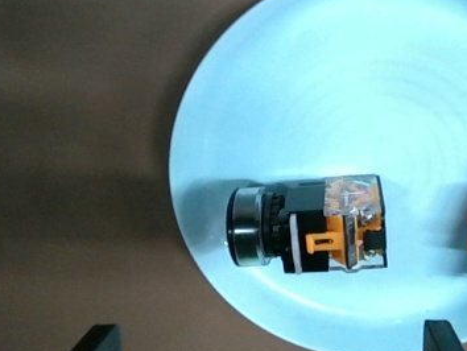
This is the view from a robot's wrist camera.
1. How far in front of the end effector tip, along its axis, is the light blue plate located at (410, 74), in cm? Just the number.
6.6
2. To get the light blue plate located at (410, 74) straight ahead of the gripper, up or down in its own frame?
up
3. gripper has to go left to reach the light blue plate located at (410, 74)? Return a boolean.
false
